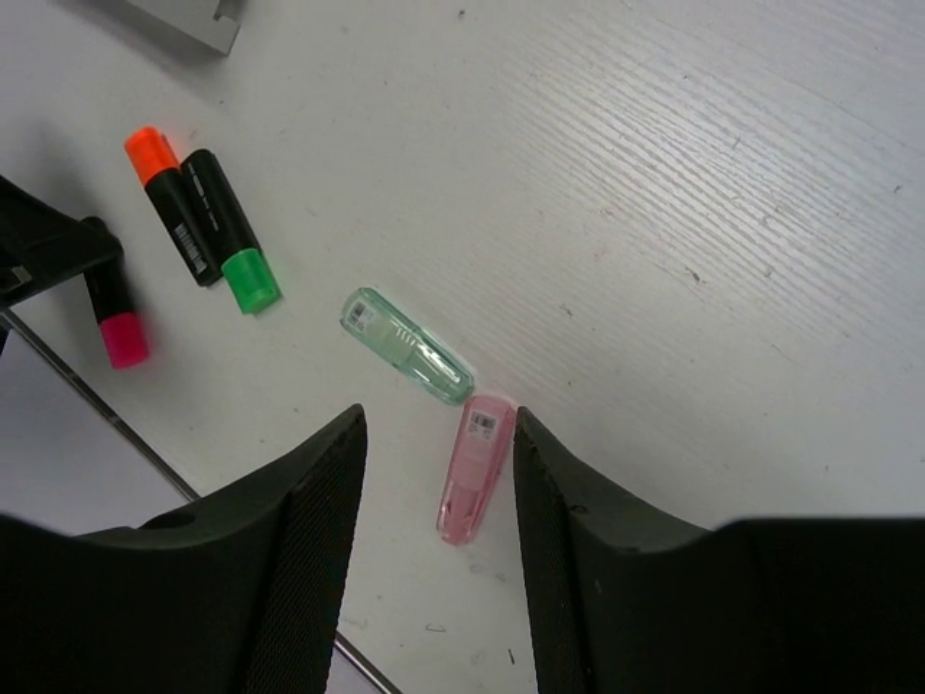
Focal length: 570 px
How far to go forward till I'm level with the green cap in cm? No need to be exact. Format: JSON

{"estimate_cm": 17}

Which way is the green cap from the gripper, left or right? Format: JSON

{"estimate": "left"}

